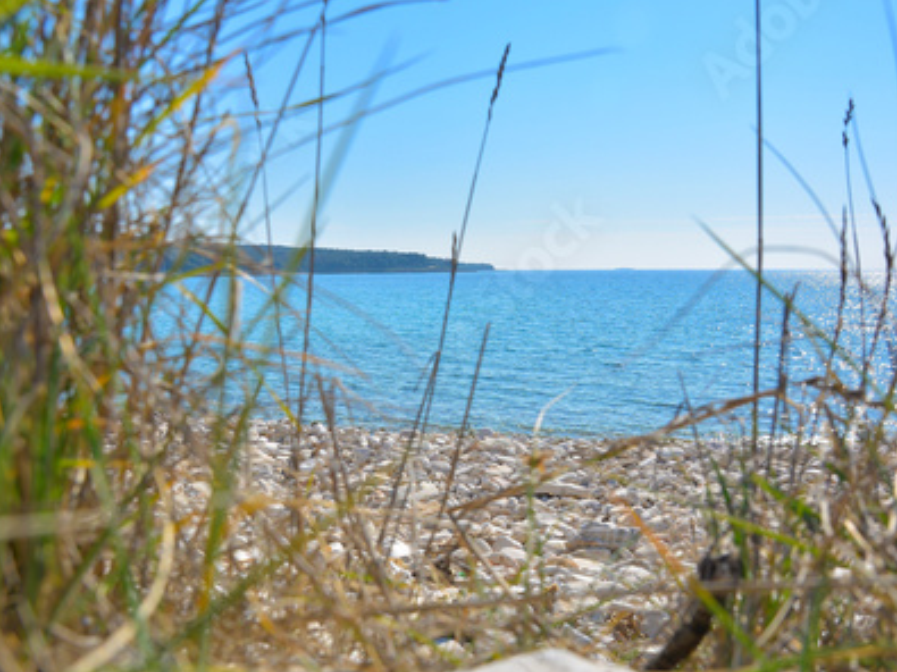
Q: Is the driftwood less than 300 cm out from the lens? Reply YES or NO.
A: YES
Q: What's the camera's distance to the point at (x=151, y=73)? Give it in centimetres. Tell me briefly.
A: It's about 118.0 cm away.
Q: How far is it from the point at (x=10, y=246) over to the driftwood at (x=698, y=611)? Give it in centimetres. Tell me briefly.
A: That's roughly 92.7 cm.
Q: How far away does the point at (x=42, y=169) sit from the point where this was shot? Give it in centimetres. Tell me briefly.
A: Looks like 100.8 cm.
